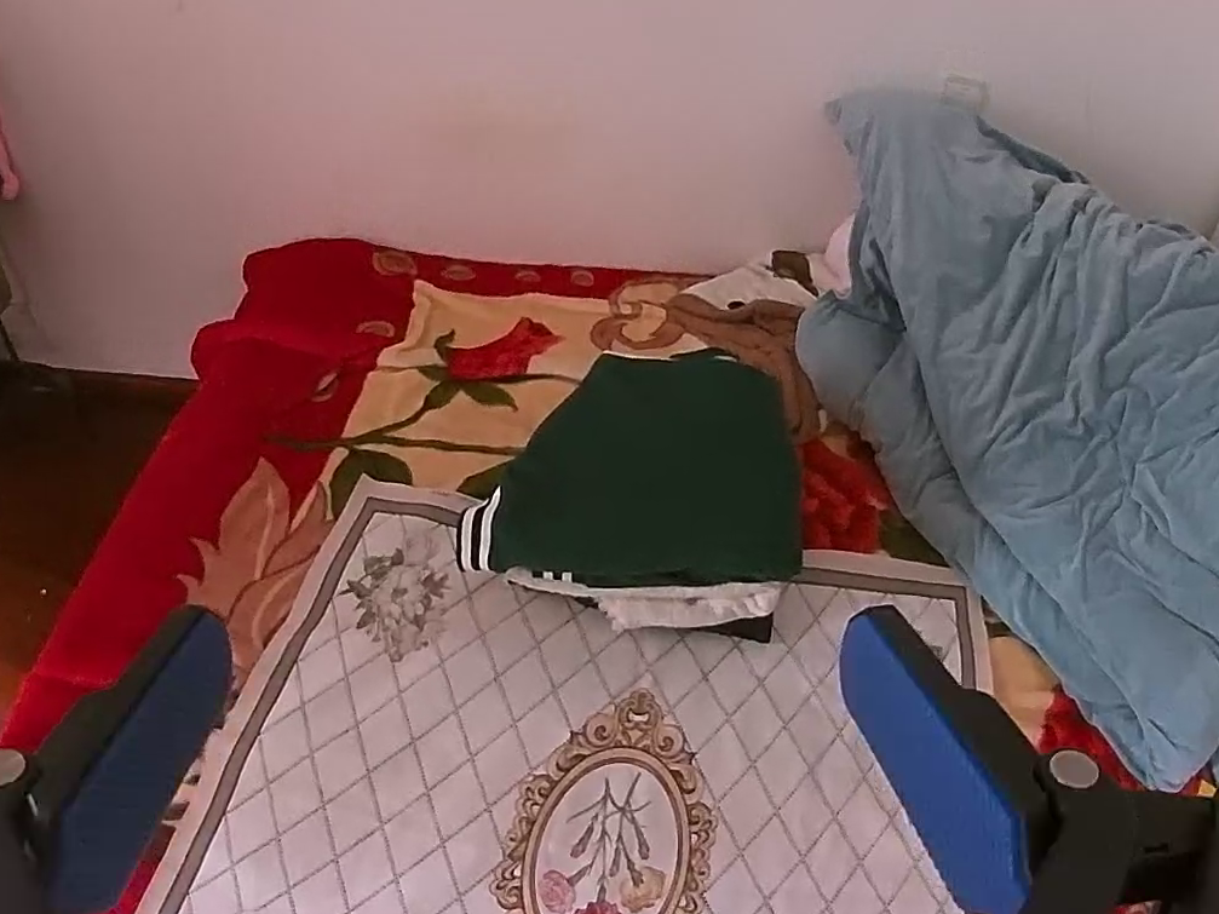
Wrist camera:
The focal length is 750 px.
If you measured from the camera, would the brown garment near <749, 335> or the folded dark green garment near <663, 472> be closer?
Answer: the folded dark green garment
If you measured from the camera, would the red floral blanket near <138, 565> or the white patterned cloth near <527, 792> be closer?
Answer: the white patterned cloth
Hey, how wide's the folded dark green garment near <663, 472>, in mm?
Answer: 363 mm
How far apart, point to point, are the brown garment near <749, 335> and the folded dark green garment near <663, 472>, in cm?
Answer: 57 cm
